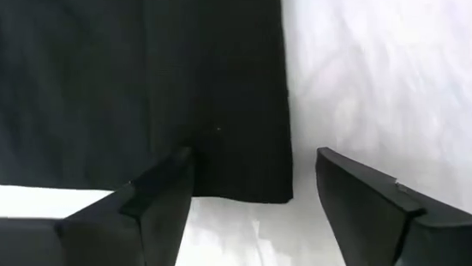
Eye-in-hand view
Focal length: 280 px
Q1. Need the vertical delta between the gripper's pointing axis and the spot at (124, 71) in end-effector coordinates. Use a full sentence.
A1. The gripper's vertical error to the spot at (124, 71), expressed in its own frame, is 1.2 in up.

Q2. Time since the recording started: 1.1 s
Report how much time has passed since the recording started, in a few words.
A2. 1.1 seconds

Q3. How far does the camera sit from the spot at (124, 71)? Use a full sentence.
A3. By my estimate, the spot at (124, 71) is 5.3 in from the camera.

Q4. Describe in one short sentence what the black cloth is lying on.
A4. The black cloth is lying on a white, wrinkled surface.

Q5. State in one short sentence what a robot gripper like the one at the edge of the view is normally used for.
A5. It is used for grasping and holding objects.

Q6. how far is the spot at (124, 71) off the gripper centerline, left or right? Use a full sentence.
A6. The sideways correction needed to align the end effector with the spot at (124, 71) is 2.4 in left.

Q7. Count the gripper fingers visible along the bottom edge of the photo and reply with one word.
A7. Two

